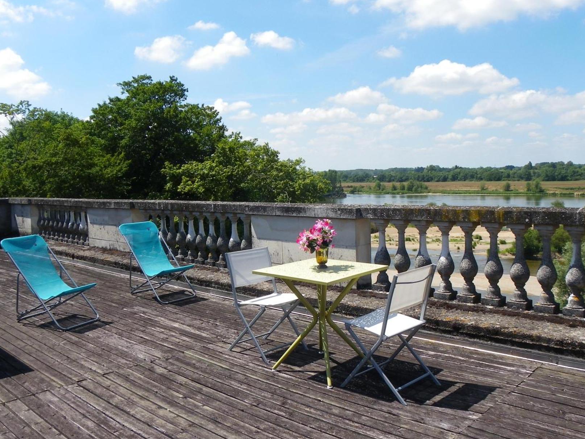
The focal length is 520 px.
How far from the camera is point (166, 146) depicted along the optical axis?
102ft

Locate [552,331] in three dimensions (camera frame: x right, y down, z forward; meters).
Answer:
(2.02, 0.87, 4.02)

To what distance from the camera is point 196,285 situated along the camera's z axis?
689 centimetres

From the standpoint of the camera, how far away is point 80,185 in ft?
68.7

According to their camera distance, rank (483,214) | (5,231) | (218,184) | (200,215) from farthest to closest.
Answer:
(218,184) → (5,231) → (200,215) → (483,214)

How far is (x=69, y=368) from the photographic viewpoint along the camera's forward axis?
4051mm

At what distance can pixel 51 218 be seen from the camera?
1060 cm

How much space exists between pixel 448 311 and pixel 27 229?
952 centimetres

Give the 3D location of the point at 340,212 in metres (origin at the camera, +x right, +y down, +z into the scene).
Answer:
(0.51, -0.08, 5.53)

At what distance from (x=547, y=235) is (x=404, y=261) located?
1.39 meters

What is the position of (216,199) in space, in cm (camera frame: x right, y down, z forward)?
(-392, -103, 2659)

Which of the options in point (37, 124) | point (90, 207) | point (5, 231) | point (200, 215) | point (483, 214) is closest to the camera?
point (483, 214)

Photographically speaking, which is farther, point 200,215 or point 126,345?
point 200,215

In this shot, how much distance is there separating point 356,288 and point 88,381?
2835 millimetres

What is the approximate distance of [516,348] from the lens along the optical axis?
409 cm

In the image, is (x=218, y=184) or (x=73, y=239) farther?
(x=218, y=184)

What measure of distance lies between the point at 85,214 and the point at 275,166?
72.2 feet

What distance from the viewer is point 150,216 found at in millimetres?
8595

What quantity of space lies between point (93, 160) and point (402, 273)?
20.2 m

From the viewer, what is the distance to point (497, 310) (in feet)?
14.9

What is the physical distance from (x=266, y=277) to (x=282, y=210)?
1.85 metres

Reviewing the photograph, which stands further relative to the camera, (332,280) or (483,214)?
(483,214)

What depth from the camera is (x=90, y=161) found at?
21.0 m
